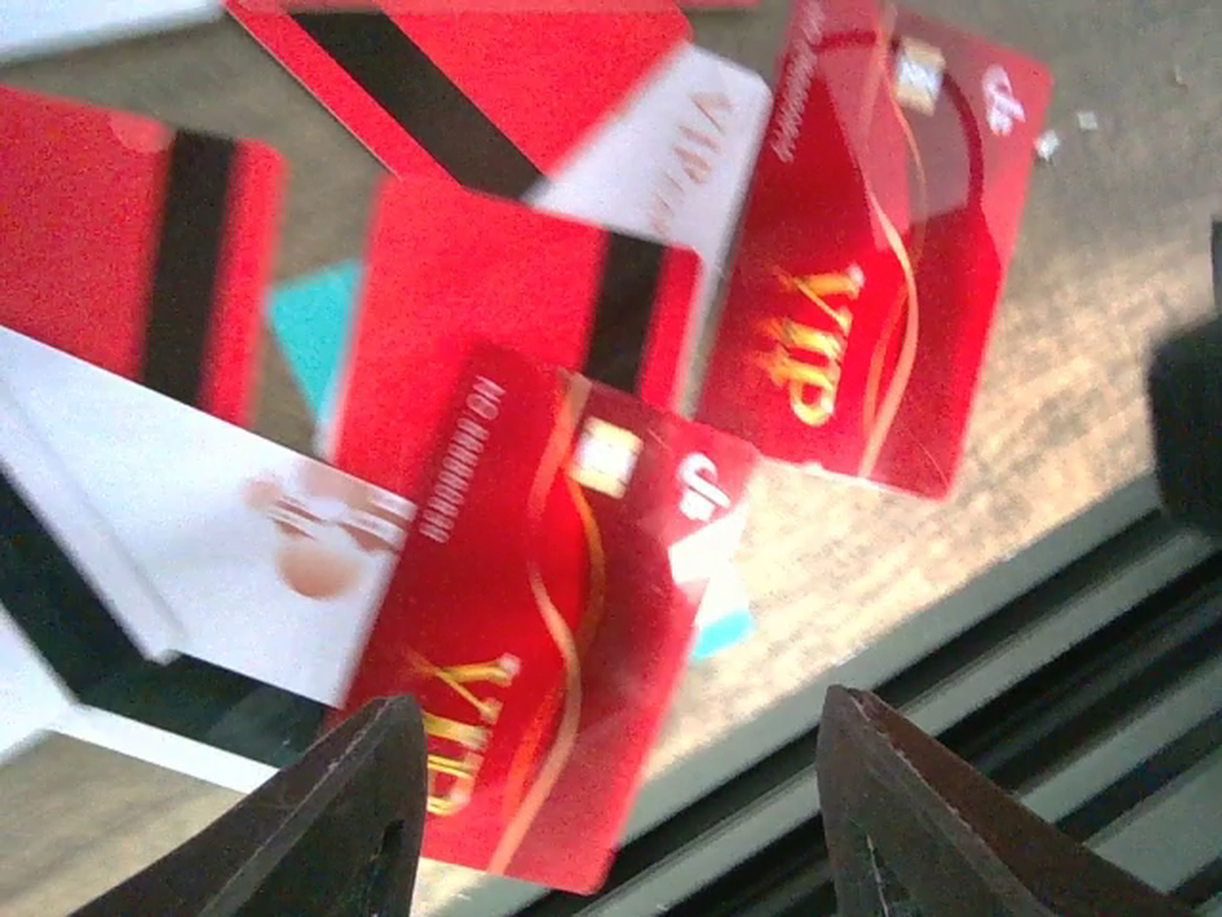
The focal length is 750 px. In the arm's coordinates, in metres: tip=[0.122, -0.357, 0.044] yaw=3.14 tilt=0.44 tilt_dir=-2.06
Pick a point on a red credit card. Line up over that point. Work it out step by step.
Red credit card: pixel (138, 224)
Where the gripper would land: (581, 657)
Error right in the image ≈ -0.066 m
Error up in the image ≈ 0.071 m
Image right, in the arm's axes = (cos(yaw), sin(yaw)) = (cos(3.14), sin(3.14)) = (-1.000, 0.002)
Image up, in the arm's axes = (-sin(yaw), cos(yaw)) = (-0.002, -1.000)
Move = error right × image right + error up × image up = -0.066 × (-1.000, 0.002) + 0.071 × (-0.002, -1.000) = (0.066, -0.071) m
New position = tip + move = (0.122, -0.357) + (0.066, -0.071) = (0.188, -0.428) m
Length of the move = √(0.066² + (-0.071)²) = 0.097 m
Already lined up (within 0.02 m)? 0.097 ≥ 0.02, so no
